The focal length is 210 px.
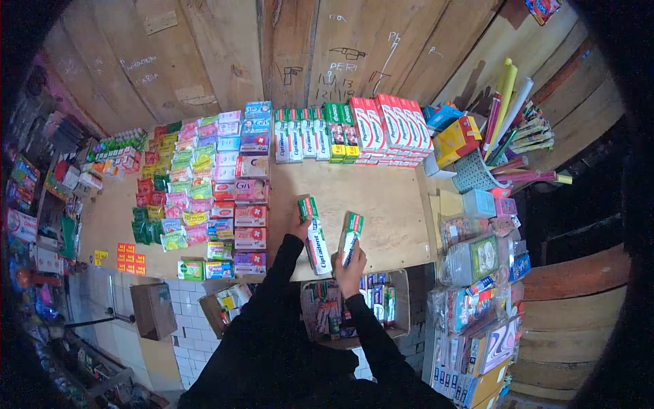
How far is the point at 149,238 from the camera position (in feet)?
1.769

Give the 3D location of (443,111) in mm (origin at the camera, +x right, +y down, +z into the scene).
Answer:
(485, -359, 645)

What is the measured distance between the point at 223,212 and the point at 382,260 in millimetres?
534

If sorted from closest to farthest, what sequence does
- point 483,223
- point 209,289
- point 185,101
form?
point 185,101
point 483,223
point 209,289

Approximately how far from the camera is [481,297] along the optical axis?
1.852 feet

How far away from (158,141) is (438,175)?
3.666ft

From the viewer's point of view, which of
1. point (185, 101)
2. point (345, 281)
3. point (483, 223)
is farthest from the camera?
point (483, 223)

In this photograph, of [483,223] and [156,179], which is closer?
[156,179]

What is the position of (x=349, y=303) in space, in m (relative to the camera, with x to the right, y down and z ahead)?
(0.085, 0.277, 0.532)

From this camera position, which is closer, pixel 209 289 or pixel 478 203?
pixel 478 203

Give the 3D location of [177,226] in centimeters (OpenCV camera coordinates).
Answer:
(-45.7, 7.2, 56.4)

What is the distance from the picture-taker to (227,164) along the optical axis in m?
0.641

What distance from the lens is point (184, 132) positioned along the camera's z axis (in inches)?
25.49

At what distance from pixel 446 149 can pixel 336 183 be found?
43.9 centimetres

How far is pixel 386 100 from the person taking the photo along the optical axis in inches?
26.60

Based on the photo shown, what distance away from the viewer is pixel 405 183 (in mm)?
749

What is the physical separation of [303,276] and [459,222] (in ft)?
2.048

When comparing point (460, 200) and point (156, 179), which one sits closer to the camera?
point (156, 179)

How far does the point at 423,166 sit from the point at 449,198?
171mm

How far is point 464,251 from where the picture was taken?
1.903ft

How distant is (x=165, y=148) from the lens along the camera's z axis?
2.023 ft

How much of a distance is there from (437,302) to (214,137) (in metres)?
0.975

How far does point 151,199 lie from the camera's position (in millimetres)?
565
